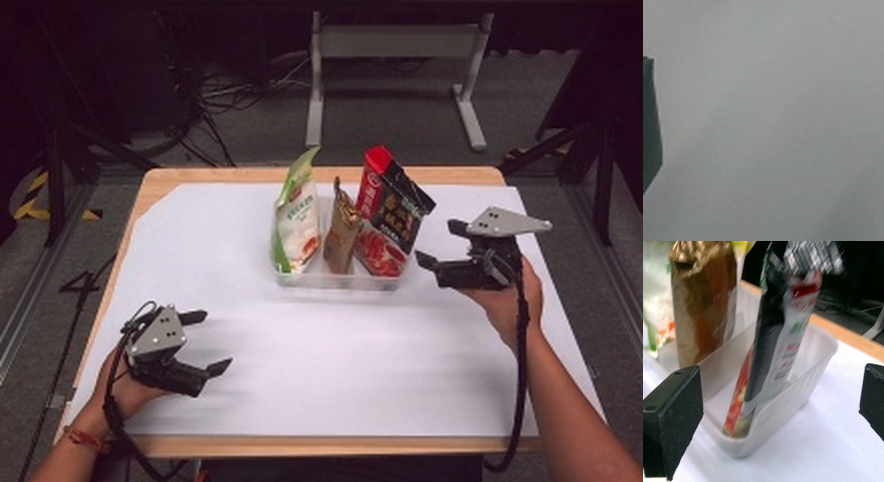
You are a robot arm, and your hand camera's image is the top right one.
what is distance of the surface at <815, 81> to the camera around 17.2 cm
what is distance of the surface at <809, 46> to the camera around 18.2 cm
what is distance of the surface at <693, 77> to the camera around 18.5 cm
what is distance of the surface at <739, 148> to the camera around 16.3 cm
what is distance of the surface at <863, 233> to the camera around 13.8 cm
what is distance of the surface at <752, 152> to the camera around 16.1 cm
